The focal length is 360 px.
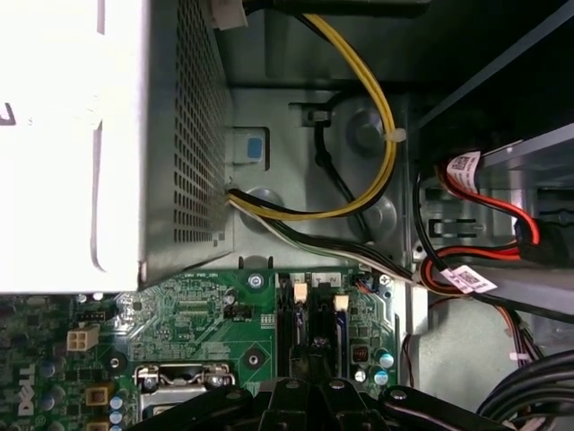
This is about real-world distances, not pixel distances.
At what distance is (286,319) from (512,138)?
13.5 cm

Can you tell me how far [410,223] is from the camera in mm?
211

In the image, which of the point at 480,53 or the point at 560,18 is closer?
the point at 560,18

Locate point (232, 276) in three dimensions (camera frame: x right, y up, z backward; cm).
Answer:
(-2.9, -3.1, -19.8)

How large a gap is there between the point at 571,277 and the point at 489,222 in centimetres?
10.5

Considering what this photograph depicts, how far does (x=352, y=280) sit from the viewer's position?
0.20m

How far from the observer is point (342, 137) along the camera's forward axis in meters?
0.22

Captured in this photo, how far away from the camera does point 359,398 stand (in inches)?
3.79

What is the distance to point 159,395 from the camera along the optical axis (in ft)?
0.61

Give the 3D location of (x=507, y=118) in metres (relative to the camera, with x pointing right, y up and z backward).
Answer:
(0.085, 0.039, -0.135)

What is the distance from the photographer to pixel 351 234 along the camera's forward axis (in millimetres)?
212

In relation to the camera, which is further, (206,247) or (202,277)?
(202,277)

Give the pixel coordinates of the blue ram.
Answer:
(341, 335)

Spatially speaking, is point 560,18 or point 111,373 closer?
point 560,18

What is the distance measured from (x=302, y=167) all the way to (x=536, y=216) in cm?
14.5

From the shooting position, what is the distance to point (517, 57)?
0.13 metres

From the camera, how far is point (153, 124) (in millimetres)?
62

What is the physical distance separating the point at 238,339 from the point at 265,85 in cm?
14.8
